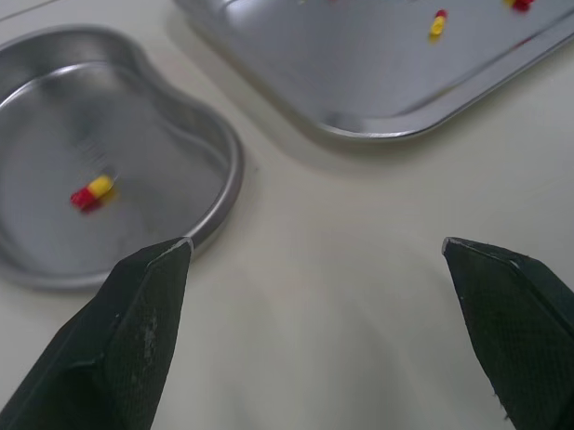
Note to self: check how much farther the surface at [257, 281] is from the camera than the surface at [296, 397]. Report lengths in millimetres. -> ~23 mm.
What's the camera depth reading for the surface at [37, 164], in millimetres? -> ~188 mm.
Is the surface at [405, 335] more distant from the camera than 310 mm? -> Nope.
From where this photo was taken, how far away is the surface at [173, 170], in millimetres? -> ~182 mm.
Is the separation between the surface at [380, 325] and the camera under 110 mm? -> Nope.
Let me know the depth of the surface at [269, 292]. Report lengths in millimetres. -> ~147 mm.
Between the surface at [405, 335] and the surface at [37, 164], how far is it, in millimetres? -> ~194 mm.
